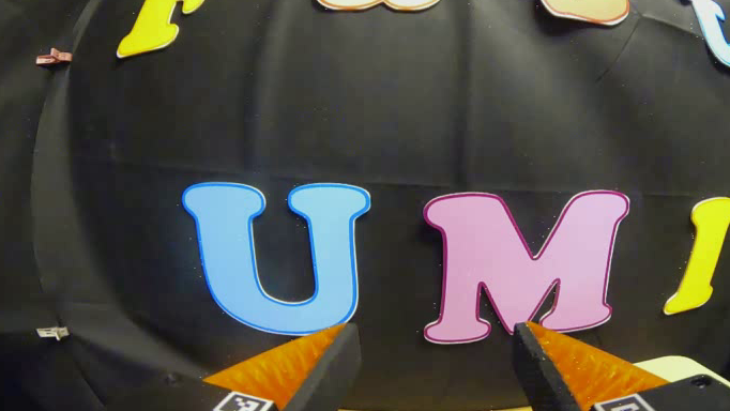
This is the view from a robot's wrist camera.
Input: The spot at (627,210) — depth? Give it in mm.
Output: 454 mm
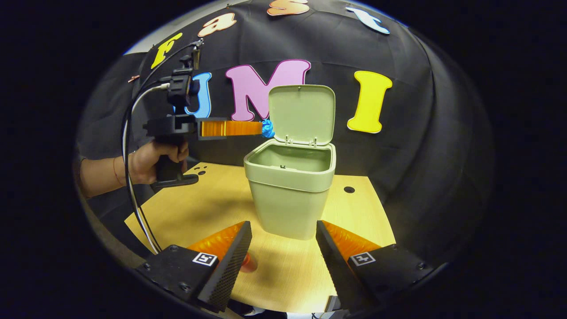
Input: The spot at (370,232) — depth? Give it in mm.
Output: 384 mm
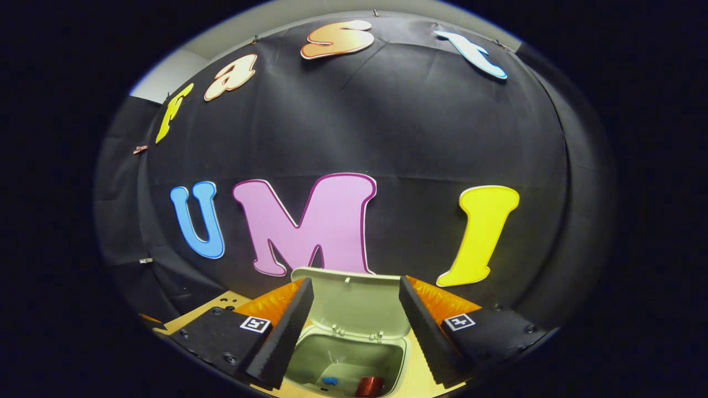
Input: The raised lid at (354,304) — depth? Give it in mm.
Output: 214 mm
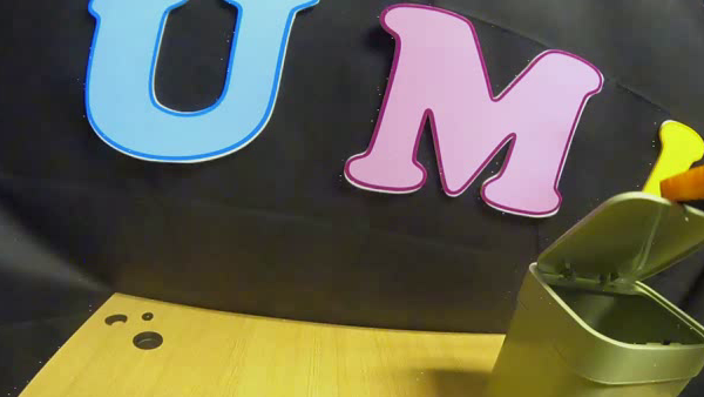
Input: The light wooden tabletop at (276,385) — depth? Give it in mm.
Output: 456 mm
